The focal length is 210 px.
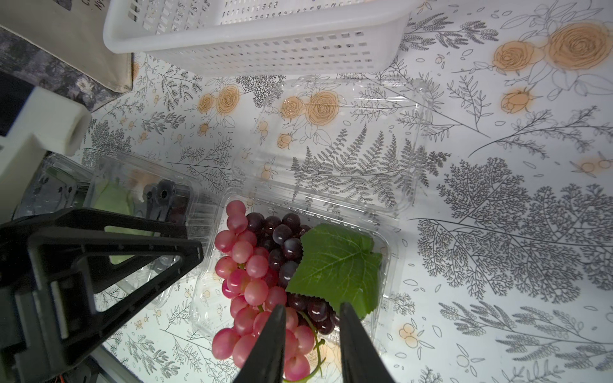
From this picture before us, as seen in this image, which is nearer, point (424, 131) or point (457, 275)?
point (457, 275)

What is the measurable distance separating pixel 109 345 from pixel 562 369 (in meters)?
0.509

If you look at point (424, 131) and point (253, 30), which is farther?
point (424, 131)

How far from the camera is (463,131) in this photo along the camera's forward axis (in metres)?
0.192

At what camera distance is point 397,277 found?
0.635 feet

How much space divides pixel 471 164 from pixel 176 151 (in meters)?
0.372

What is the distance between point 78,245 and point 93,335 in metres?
0.045

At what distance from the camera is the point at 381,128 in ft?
0.717

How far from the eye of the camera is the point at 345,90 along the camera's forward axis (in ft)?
0.785

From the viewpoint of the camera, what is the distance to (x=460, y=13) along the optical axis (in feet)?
0.677

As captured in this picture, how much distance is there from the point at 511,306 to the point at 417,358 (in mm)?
82

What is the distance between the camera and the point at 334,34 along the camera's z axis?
15.9cm

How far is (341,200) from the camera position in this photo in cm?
22.3

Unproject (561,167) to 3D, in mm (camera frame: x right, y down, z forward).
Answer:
(193, -18, 164)

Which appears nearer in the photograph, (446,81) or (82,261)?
(82,261)

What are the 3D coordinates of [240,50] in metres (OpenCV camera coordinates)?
(-0.067, -0.130, 0.210)

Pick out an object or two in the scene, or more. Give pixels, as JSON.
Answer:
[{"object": "clear plastic clamshell container", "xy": [389, 255]}]

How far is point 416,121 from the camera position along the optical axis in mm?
207
